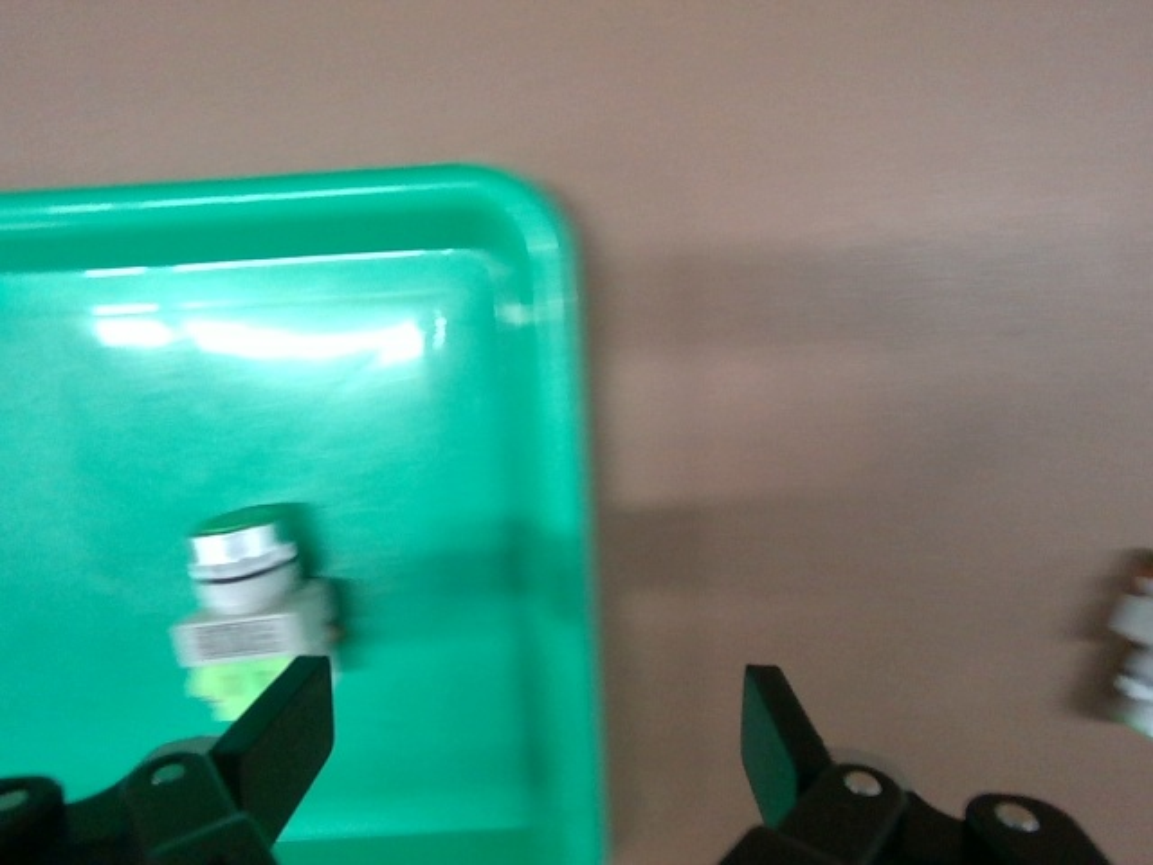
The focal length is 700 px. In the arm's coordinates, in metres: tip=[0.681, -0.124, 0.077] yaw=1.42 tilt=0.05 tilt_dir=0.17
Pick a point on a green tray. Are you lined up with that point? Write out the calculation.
Green tray: pixel (573, 541)
Spot straight below the gripper: (547, 605)
Gap right in the picture ≈ 0.008 m
Gap up in the picture ≈ 0.025 m
Picture right, in the arm's axes = (cos(yaw), sin(yaw)) = (cos(1.42), sin(1.42)) = (0.150, 0.989)
Picture up, in the arm's axes = (-sin(yaw), cos(yaw)) = (-0.989, 0.150)
Move = gap right · picture right + gap up · picture up = 0.008 · (0.150, 0.989) + 0.025 · (-0.989, 0.150) = (-0.024, 0.012) m
New position = tip + move = (0.681, -0.124) + (-0.024, 0.012) = (0.657, -0.112) m
Distance to move = √((-0.024)² + 0.012²) = 0.027 m
Lined up (within 0.02 m)? 0.027 ≥ 0.02, so no
